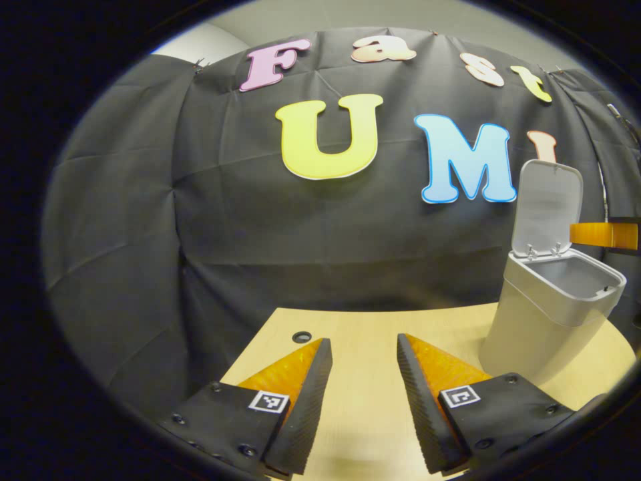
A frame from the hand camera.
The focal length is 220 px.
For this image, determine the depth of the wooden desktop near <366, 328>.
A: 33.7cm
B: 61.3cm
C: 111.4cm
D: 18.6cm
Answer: B
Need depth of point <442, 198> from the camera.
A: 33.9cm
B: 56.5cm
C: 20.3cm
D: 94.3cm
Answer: B
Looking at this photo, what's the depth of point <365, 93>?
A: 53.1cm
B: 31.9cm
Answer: A
